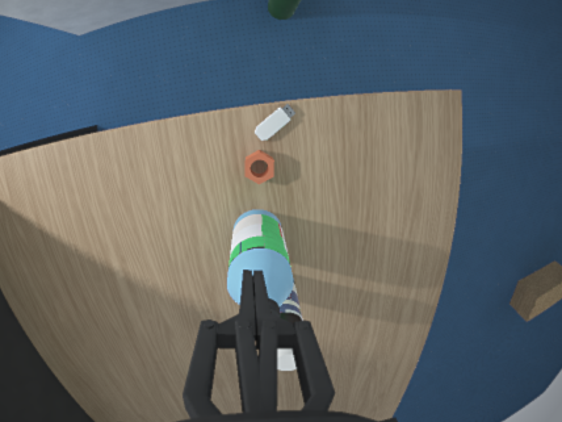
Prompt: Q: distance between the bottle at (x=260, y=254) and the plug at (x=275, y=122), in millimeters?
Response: 146 millimetres

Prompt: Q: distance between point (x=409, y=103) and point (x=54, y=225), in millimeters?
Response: 523 millimetres

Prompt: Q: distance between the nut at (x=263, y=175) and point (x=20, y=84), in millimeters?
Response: 1150 millimetres

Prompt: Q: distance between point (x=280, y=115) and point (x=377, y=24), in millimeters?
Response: 799 millimetres

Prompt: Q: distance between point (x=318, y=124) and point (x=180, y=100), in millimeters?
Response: 685 millimetres

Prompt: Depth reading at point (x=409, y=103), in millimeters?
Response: 324 millimetres

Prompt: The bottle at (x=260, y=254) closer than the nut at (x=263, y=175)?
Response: yes

